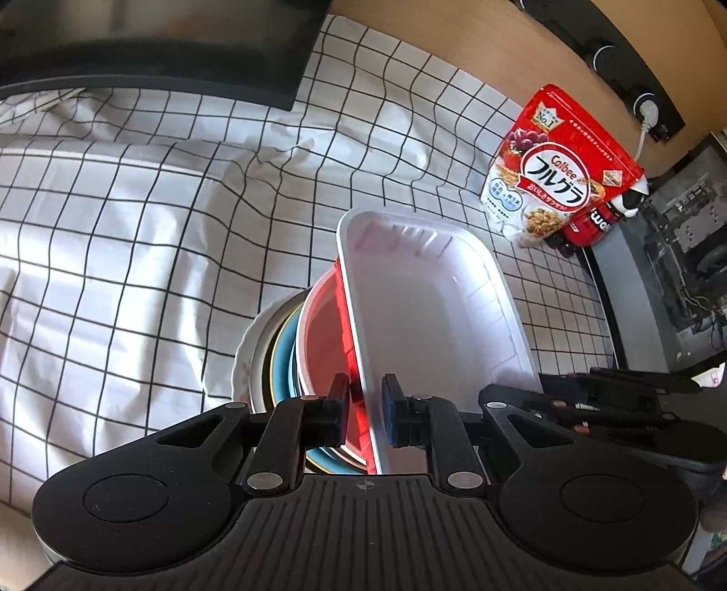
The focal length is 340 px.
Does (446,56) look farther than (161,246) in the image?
Yes

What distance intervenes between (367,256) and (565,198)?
16.59 inches

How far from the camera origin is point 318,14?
9.27 inches

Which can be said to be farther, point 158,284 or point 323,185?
point 323,185

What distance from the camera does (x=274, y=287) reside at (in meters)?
0.32

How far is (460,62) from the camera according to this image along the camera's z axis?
0.39 metres

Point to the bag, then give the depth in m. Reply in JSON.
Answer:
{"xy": [559, 170], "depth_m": 0.435}

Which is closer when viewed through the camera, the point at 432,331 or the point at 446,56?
the point at 432,331

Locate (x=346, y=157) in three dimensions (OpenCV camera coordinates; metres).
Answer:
(-0.022, -0.185, 0.416)

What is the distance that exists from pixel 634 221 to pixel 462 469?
70.5cm

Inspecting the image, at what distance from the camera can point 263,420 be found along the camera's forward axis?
0.294ft

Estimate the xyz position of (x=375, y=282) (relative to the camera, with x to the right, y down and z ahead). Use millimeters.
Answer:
(8, -11, 211)

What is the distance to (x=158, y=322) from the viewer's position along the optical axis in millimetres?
235

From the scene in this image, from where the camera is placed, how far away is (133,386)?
0.21m

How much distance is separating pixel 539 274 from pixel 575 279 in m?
0.14

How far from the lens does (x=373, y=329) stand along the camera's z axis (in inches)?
7.66

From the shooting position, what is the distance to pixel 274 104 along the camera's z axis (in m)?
0.31

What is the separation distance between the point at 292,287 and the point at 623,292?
1.993ft
